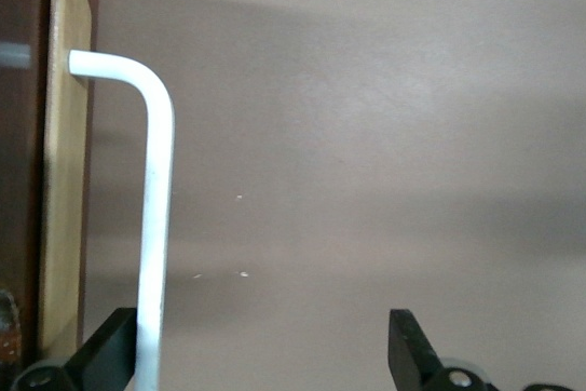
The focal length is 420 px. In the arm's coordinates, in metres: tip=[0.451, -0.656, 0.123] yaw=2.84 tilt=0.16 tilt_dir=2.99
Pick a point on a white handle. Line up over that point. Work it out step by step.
White handle: pixel (93, 65)
Where the gripper would land: (248, 255)
Error right in the image ≈ -0.053 m
Error up in the image ≈ 0.099 m
Image right, in the arm's axes = (cos(yaw), sin(yaw)) = (cos(2.84), sin(2.84)) = (-0.955, 0.297)
Image up, in the arm's axes = (-sin(yaw), cos(yaw)) = (-0.297, -0.955)
Move = error right * image right + error up * image up = -0.053 * (-0.955, 0.297) + 0.099 * (-0.297, -0.955) = (0.021, -0.110) m
New position = tip + move = (0.451, -0.656) + (0.021, -0.110) = (0.472, -0.766) m
Distance to move = sqrt(0.021^2 + (-0.110)^2) = 0.112 m
Lined up before moving (within 0.02 m)? 0.112 >= 0.02, so no
